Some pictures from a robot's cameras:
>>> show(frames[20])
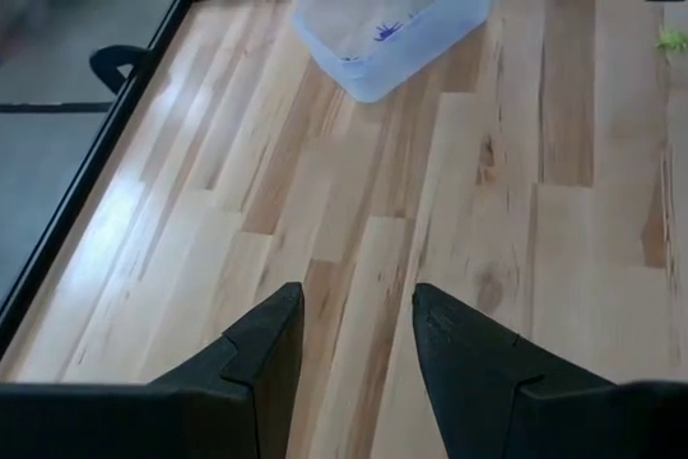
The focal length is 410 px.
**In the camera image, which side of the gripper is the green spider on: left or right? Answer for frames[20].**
right

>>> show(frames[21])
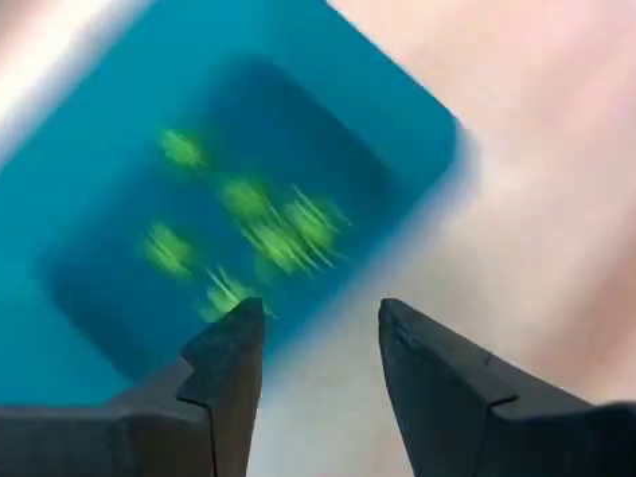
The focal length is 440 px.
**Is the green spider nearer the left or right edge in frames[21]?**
left

